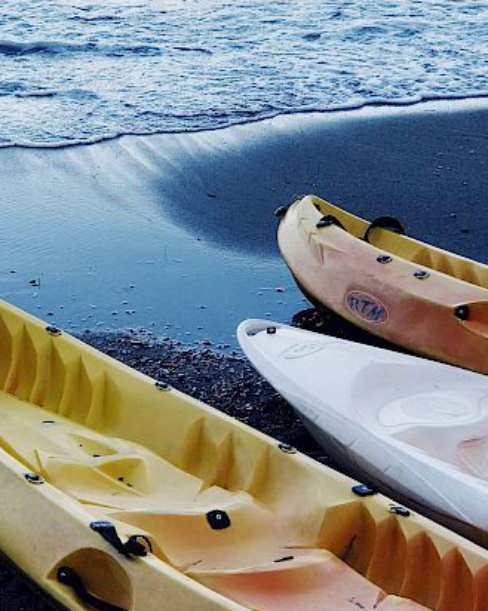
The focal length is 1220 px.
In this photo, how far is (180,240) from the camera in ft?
21.8

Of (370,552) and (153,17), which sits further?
(153,17)

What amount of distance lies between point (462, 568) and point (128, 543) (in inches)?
38.6

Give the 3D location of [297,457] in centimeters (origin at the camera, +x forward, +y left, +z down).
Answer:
(412, -18, 51)

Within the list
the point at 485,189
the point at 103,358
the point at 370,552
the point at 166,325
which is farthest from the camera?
the point at 485,189

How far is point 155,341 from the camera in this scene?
569cm

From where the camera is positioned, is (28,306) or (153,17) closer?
(28,306)

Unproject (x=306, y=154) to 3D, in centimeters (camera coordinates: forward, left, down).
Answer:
(780, -40, -96)

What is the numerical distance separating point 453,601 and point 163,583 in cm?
88

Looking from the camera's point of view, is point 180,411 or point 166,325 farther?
point 166,325

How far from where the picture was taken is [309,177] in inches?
293

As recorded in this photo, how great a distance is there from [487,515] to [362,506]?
44 cm

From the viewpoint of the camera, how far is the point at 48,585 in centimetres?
365

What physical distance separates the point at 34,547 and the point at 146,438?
2.83ft

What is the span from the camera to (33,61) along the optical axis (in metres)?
9.52

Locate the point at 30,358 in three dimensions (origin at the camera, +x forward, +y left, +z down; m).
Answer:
(4.94, 0.86, 0.21)

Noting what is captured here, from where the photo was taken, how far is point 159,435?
14.7 ft

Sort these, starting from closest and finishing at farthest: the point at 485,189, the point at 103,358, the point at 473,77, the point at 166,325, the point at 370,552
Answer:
the point at 370,552
the point at 103,358
the point at 166,325
the point at 485,189
the point at 473,77

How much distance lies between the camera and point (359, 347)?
5.02m

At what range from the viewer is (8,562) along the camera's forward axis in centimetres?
386

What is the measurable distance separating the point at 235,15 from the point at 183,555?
7738 millimetres

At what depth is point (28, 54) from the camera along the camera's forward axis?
967cm

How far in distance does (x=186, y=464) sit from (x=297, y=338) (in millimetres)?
927
